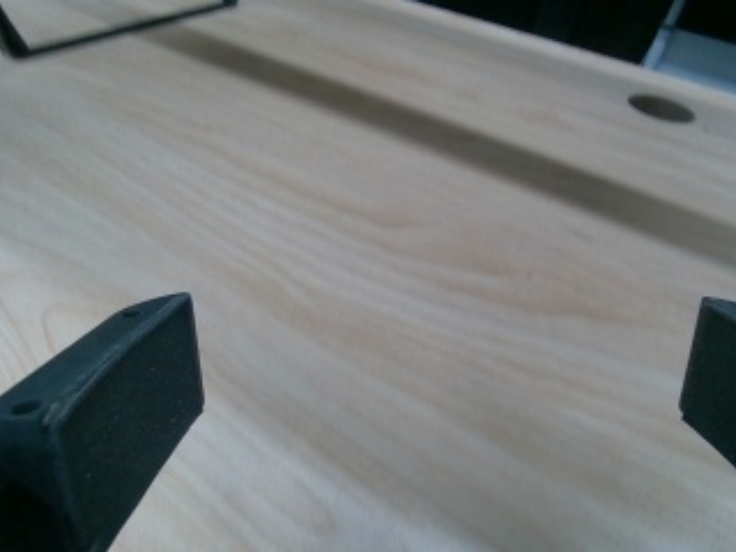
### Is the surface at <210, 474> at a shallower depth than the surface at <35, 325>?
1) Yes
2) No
1) Yes

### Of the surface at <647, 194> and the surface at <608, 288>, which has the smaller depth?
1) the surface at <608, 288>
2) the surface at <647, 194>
1) the surface at <608, 288>

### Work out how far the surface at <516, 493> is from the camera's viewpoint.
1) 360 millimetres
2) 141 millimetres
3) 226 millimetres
2) 141 millimetres

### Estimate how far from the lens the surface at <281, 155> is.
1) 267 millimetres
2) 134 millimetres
1) 267 millimetres

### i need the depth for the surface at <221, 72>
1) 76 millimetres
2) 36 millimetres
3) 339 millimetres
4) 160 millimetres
3) 339 millimetres

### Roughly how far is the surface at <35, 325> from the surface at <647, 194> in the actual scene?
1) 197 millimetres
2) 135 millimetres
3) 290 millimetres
3) 290 millimetres

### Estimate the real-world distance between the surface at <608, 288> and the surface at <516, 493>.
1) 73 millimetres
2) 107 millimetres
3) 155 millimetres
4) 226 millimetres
2) 107 millimetres

